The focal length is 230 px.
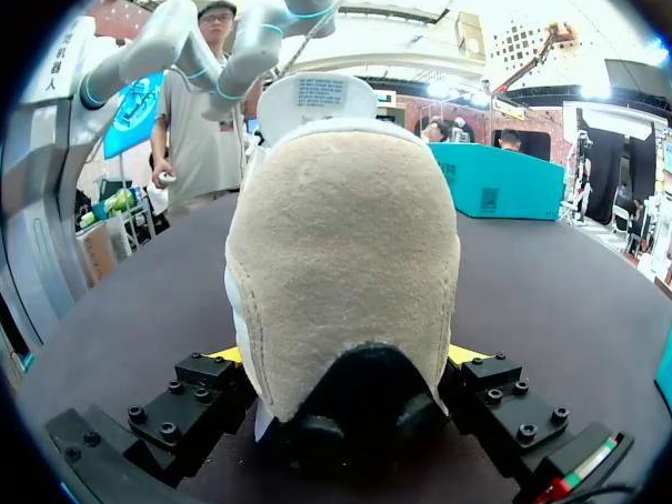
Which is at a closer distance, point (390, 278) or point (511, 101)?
point (390, 278)

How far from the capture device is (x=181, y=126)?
0.676m

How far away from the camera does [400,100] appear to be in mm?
5657

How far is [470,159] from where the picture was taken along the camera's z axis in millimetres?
358

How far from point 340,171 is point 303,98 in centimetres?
10.7

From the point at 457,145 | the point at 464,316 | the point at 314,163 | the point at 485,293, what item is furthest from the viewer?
the point at 457,145

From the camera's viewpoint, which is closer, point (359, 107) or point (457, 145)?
point (359, 107)

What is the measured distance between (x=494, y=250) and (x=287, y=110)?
0.940 ft

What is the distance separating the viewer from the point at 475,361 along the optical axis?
68 millimetres

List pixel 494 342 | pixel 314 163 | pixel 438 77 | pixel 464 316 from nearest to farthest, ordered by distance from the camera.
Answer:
pixel 314 163 → pixel 494 342 → pixel 464 316 → pixel 438 77

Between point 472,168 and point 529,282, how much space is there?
260 mm

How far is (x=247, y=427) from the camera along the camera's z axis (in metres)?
0.088

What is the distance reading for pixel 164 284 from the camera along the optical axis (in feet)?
0.719

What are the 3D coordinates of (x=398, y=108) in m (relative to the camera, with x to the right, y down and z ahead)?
(1.775, -4.295, 5.820)

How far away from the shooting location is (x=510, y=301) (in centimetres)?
16.2

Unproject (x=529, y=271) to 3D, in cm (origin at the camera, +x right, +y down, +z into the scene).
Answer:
(22.3, 2.1, 20.2)

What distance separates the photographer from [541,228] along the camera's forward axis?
0.333 metres

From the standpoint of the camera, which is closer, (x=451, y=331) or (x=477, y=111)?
(x=451, y=331)

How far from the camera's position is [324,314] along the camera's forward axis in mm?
56

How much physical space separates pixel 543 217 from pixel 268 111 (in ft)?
1.912

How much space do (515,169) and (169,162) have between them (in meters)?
1.098

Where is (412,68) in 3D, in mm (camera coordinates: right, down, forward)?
(2113, -5387, 4966)

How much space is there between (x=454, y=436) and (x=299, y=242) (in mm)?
111
